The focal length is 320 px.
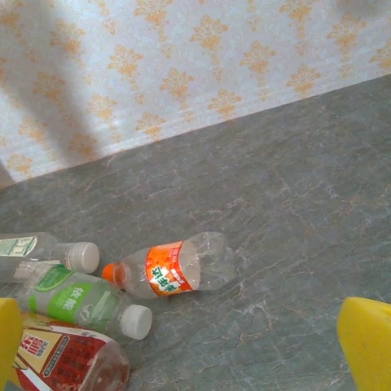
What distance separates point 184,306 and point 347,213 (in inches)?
8.74

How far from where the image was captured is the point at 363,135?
47.8 cm

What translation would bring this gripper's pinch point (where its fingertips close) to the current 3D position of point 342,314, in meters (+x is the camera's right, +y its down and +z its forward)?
(0.047, 0.000, 0.001)

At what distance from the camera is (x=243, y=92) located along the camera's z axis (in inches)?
22.55

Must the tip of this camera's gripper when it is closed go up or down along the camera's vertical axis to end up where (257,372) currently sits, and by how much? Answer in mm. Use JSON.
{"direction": "down", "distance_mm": 126}

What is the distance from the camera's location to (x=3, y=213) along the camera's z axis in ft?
1.915

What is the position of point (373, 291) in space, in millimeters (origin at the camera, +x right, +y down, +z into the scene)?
(173, 93, 317)

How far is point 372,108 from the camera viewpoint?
1.696 feet

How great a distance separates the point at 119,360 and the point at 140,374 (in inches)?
1.35

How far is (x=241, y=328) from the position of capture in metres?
0.324

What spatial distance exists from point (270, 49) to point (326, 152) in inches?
7.79

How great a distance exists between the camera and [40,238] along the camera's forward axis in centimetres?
41.3

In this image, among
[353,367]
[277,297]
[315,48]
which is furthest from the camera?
[315,48]

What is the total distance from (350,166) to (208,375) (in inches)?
12.60

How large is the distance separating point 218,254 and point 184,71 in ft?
1.129

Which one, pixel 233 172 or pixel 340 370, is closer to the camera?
pixel 340 370

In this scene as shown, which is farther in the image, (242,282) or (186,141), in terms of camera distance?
(186,141)

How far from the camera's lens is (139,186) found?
0.531 m

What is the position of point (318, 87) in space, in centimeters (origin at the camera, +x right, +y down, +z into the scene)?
(22.1, -19.4, 57.8)

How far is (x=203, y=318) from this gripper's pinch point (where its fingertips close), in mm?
265

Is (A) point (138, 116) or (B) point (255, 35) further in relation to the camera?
(A) point (138, 116)

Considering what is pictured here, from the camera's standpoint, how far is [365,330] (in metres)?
0.083

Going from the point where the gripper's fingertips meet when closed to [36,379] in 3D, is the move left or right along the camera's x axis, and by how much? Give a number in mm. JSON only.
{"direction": "left", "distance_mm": 135}

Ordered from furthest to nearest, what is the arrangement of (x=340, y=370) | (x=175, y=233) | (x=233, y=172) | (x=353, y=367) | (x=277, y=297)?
(x=233, y=172) → (x=175, y=233) → (x=277, y=297) → (x=340, y=370) → (x=353, y=367)

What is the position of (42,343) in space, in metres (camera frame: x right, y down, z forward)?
(-0.144, 0.140, 0.290)

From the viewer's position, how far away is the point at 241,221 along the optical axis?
1.382ft

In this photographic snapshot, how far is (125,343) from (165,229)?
163 mm
